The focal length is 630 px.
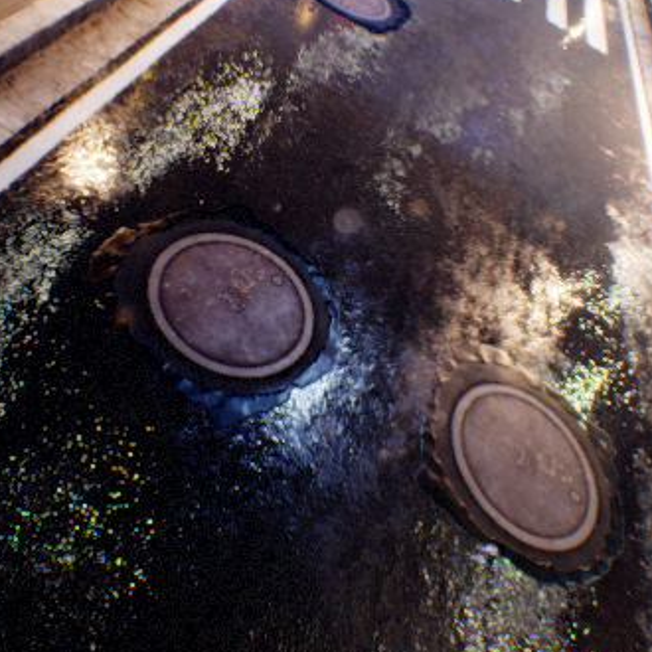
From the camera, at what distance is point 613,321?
17.8 feet

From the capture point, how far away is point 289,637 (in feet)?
9.68

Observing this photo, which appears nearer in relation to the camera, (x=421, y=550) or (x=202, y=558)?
(x=202, y=558)

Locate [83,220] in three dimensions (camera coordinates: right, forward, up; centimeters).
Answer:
(-145, 366, 65)

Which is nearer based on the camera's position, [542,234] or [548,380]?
[548,380]

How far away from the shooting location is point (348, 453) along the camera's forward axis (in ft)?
11.8

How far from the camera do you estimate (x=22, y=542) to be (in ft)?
8.75

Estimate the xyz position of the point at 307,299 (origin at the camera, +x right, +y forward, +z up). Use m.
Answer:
(-0.13, 4.08, 0.19)

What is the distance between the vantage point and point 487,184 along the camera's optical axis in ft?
19.1

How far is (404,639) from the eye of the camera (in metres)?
3.18

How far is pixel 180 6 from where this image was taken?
535 cm

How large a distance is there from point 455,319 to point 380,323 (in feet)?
2.16

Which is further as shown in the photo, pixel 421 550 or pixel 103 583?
pixel 421 550

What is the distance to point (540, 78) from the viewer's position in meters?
7.85

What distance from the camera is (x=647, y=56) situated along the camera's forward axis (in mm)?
10213

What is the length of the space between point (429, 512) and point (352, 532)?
19.9 inches

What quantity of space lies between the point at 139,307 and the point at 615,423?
340cm

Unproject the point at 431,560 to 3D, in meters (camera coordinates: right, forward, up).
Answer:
(0.53, 3.47, -1.18)

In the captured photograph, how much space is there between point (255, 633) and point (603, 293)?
13.6 feet

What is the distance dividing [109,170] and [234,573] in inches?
99.6

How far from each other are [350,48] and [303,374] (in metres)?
4.03

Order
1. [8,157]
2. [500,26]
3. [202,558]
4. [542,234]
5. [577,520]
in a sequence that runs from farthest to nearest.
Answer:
1. [500,26]
2. [542,234]
3. [577,520]
4. [8,157]
5. [202,558]

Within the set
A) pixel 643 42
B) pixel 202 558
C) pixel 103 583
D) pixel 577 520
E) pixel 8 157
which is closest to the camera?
pixel 103 583
